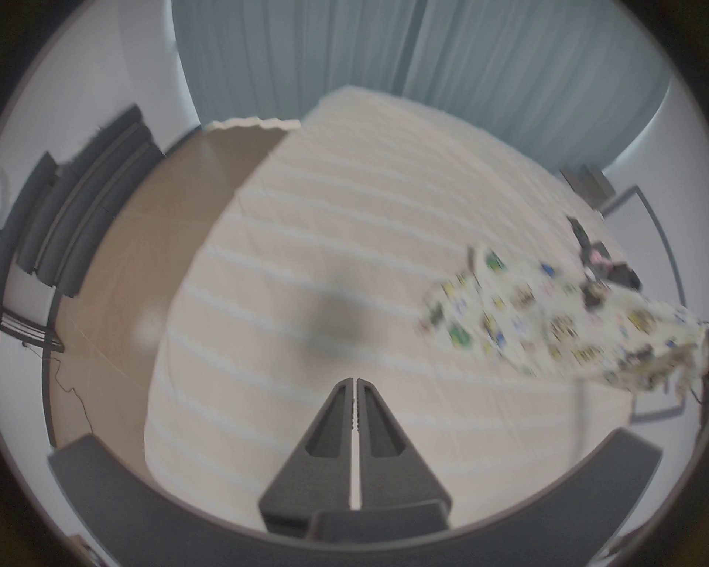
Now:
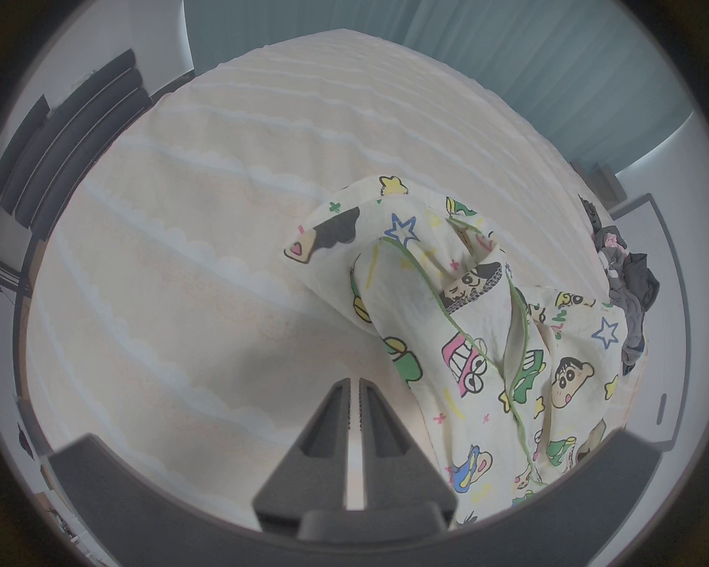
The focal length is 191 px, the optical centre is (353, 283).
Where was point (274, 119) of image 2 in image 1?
[367, 258]
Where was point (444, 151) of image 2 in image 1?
[465, 257]
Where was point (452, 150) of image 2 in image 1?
[469, 252]
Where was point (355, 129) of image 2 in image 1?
[417, 260]
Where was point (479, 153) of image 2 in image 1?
[484, 242]
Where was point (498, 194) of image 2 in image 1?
[498, 275]
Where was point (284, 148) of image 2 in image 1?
[386, 288]
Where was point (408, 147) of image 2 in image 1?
[446, 265]
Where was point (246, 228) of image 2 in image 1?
[388, 345]
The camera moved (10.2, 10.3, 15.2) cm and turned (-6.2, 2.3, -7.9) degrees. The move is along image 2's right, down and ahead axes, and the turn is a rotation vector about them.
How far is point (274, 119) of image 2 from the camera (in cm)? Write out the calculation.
Match in image 1: (367, 258)
Lens distortion: too large to triangulate
Depth by eye: about 15.3 cm
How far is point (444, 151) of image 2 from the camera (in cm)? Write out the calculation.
Match in image 1: (465, 257)
Lens distortion: too large to triangulate
Depth by eye: about 19.1 cm
